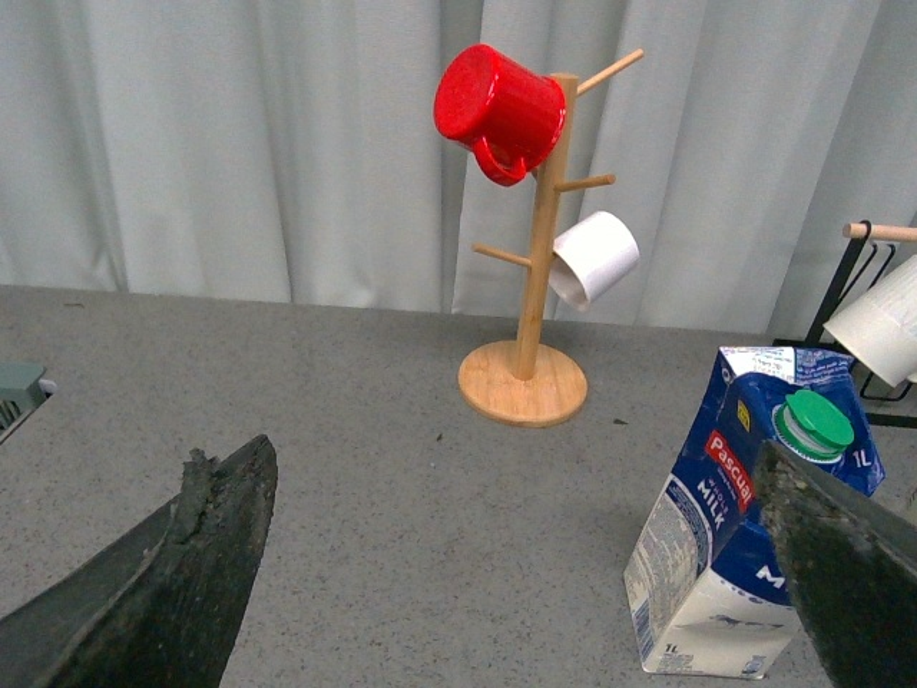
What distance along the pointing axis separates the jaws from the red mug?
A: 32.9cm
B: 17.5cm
A
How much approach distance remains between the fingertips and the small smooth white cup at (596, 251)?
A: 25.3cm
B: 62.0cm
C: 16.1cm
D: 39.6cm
D
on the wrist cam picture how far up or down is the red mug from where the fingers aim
Up: 1.6cm.
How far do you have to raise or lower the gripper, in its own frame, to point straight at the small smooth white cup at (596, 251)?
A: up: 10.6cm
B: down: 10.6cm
B
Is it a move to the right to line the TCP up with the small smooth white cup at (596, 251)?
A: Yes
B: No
A
